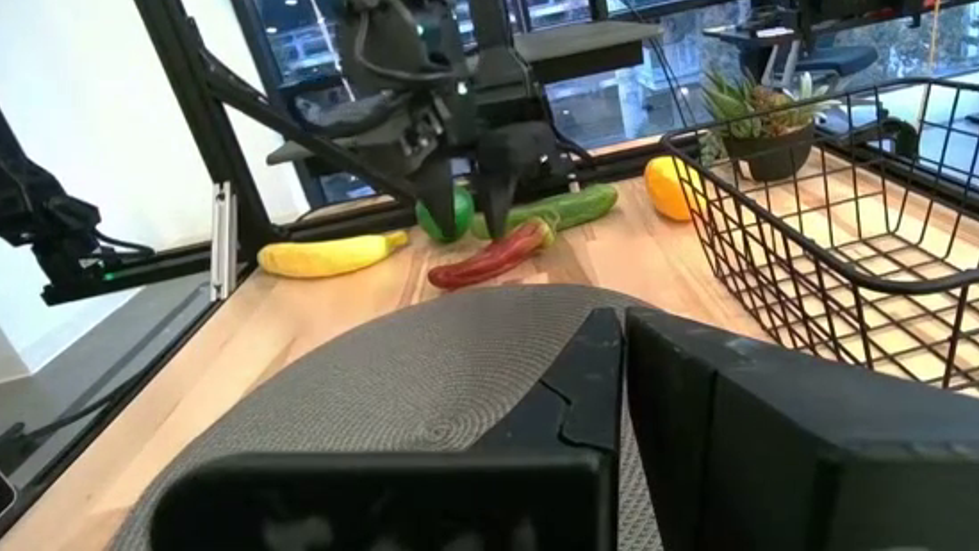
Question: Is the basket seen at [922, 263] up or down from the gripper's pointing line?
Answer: down

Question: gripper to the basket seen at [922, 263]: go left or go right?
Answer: right

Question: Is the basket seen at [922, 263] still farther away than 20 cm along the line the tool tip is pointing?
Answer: yes

